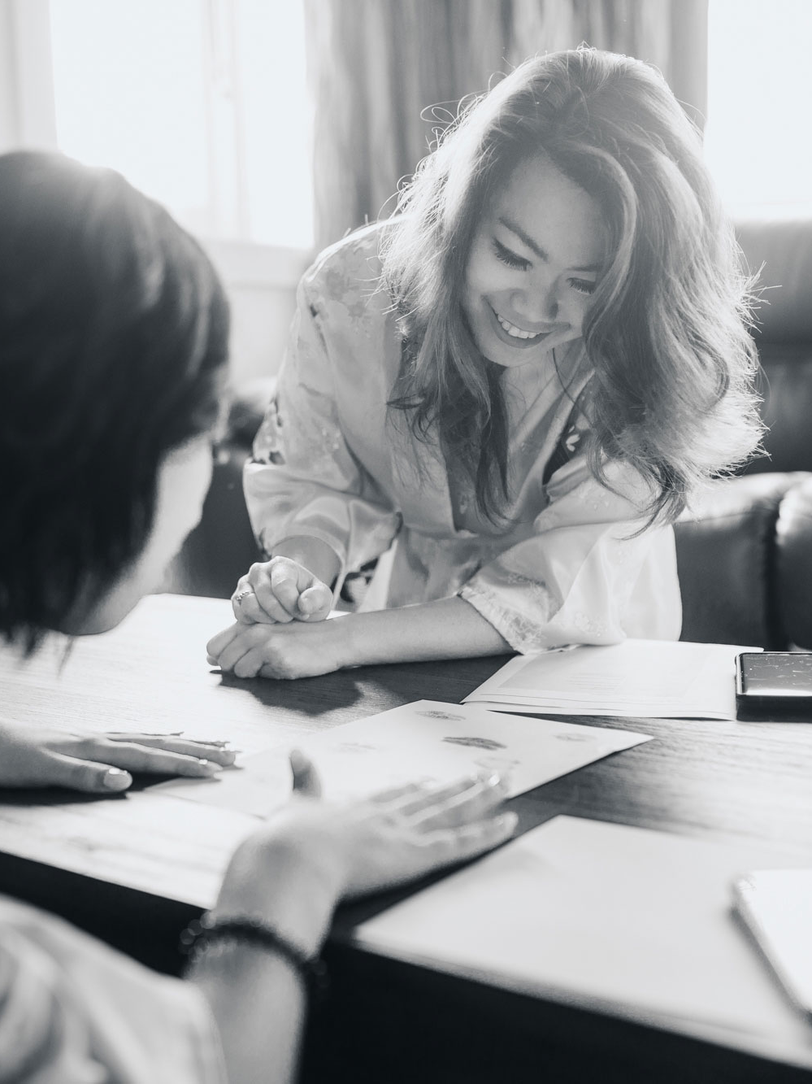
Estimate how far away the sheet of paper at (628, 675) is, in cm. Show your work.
Edge pixels: (467, 695), (735, 706)
Physical size ≈ 23.4 cm
Size in pixels = √((735 − 467)² + (706 − 695)²) = 268 px
Focal length ≈ 1300 px
Distance = focal length × physical size / size in pixels = 1300 × 23.4 / 268 = 113.5 cm
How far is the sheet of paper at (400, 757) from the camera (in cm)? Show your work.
Edge pixels: (157, 786), (644, 741)
Physical size ≈ 34.2 cm
Size in pixels = √((644 − 157)² + (786 − 741)²) = 489 px
Distance = focal length × physical size / size in pixels = 1300 × 34.2 / 489 = 90.9 cm
